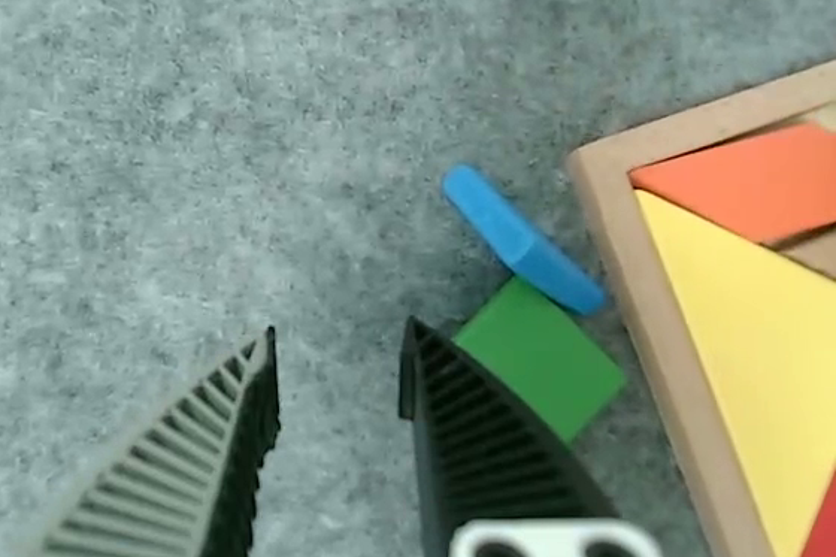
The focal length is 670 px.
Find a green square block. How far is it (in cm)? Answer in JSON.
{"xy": [518, 336], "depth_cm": 15.7}
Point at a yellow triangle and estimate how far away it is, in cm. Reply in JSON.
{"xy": [757, 311], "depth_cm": 16.1}
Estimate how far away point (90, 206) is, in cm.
16.8
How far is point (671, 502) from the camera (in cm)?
16.6
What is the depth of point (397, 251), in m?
0.170
